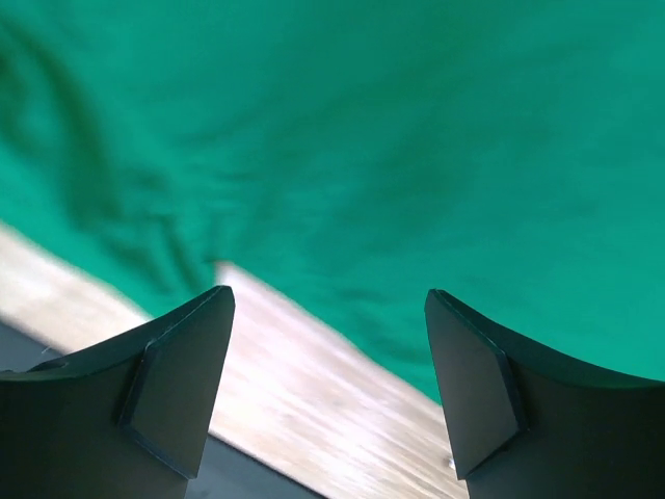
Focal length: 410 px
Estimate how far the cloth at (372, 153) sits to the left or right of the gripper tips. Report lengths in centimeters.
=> Right by 1.9 centimeters.
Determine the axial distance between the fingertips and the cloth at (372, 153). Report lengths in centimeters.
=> 5.8 centimeters.
